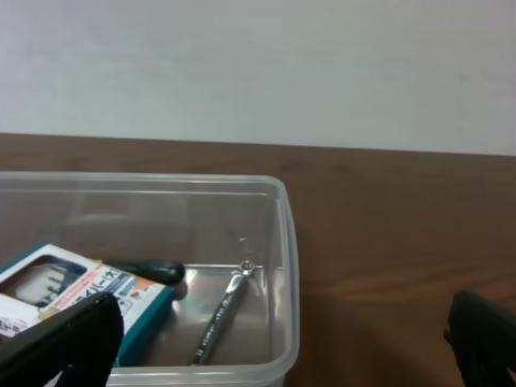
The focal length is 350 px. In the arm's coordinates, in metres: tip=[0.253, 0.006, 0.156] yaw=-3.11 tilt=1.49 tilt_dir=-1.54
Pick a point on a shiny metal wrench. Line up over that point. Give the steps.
Shiny metal wrench: at (223, 312)
Where the gripper would land: below the image
Gap right in the image ≈ -0.047 m
Gap up in the image ≈ 0.146 m
Image right, in the arm's axes = (cos(yaw), sin(yaw)) = (cos(-3.11), sin(-3.11)) = (-1.000, -0.032)
Image up, in the arm's axes = (-sin(yaw), cos(yaw)) = (0.032, -1.000)
Move = gap right · image right + gap up · image up = -0.047 · (-1.000, -0.032) + 0.146 · (0.032, -1.000) = (0.052, -0.144) m
Goal = tip + move = (0.253, 0.006) + (0.052, -0.144) = (0.305, -0.138) m
Length of the move = √(0.052² + (-0.144)²) = 0.153 m
Lined up before the move (within 0.02 m)? 0.153 ≥ 0.02, so no
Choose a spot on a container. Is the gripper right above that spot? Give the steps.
Container: at (211, 221)
Where the gripper would land: below the image
Gap right in the image ≈ -0.063 m
Gap up in the image ≈ 0.199 m
Image right, in the arm's axes = (cos(yaw), sin(yaw)) = (cos(-3.11), sin(-3.11)) = (-1.000, -0.032)
Image up, in the arm's axes = (-sin(yaw), cos(yaw)) = (0.032, -1.000)
Move = gap right · image right + gap up · image up = -0.063 · (-1.000, -0.032) + 0.199 · (0.032, -1.000) = (0.069, -0.197) m
Goal = tip + move = (0.253, 0.006) + (0.069, -0.197) = (0.322, -0.191) m
Length of the move = √(0.069² + (-0.197)²) = 0.209 m
Lined up (within 0.02 m)? 0.209 ≥ 0.02, so no
